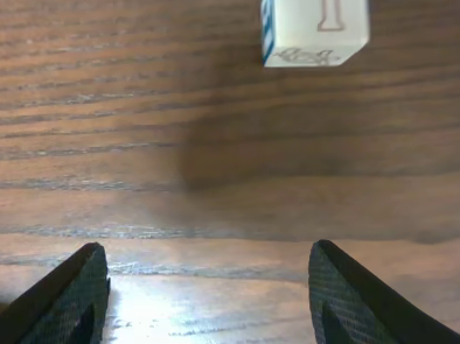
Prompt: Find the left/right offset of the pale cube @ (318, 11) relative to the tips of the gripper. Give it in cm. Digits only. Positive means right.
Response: 3.7

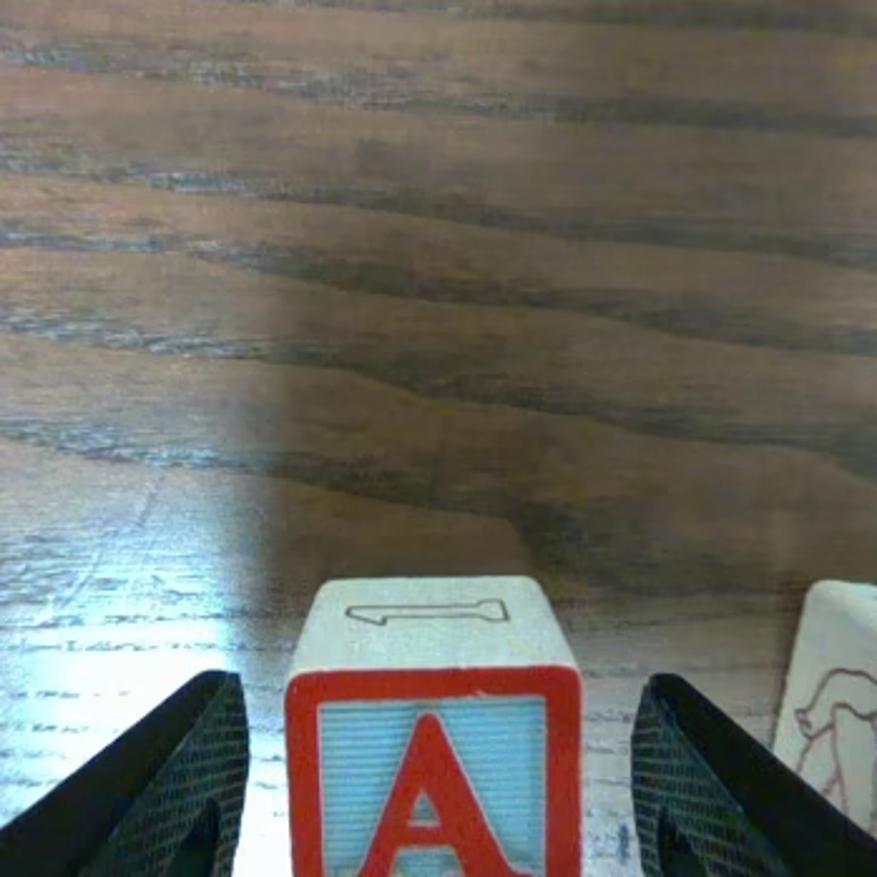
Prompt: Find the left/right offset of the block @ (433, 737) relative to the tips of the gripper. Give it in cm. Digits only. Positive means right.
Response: 0.1

